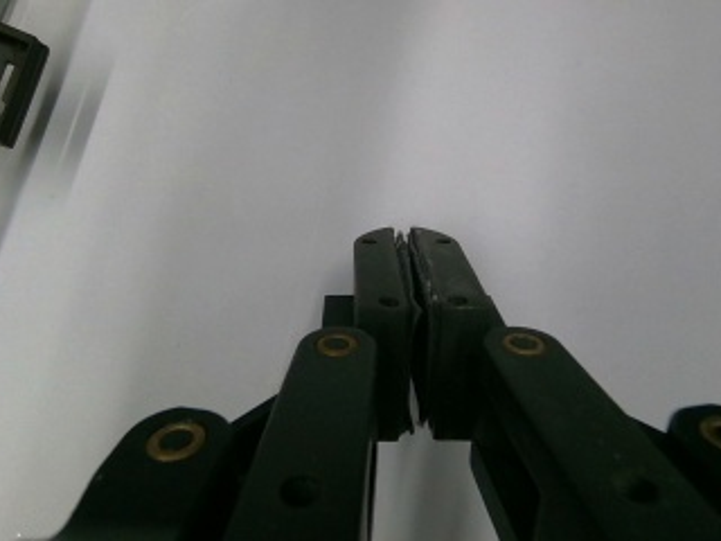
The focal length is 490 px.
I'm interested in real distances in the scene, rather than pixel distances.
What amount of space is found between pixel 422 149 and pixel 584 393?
3.06 inches

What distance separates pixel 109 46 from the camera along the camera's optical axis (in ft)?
0.433

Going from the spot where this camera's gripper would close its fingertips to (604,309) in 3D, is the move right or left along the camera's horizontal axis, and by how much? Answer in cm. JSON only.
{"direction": "right", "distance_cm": 4.4}

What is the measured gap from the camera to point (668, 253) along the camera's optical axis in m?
0.114

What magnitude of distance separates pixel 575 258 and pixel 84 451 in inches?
4.74

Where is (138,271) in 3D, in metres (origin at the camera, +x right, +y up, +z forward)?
(-0.053, 0.000, 0.117)

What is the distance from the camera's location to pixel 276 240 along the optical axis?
0.118 m

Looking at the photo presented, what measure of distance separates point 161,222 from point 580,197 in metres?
0.103

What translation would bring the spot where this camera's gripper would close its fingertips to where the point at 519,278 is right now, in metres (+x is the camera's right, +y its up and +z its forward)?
(0.025, 0.005, 0.002)

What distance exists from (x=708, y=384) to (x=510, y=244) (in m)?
0.053

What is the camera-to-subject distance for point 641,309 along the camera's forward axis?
0.366 ft

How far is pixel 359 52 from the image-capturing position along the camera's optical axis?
129 millimetres

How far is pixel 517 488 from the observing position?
0.068 metres

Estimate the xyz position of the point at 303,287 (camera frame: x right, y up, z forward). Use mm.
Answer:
(-13, -4, 115)

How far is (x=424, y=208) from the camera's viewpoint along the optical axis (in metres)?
0.119

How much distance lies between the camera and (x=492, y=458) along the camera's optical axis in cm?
7.5

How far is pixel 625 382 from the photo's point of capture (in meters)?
0.108

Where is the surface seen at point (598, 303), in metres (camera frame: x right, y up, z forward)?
(0.055, -0.008, 0.112)

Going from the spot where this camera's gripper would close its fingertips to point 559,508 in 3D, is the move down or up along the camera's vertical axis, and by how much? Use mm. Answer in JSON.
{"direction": "down", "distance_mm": 19}

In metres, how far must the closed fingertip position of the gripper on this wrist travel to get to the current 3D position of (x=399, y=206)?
0.023

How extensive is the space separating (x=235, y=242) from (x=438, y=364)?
0.202 ft

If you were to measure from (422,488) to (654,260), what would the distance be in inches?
2.97
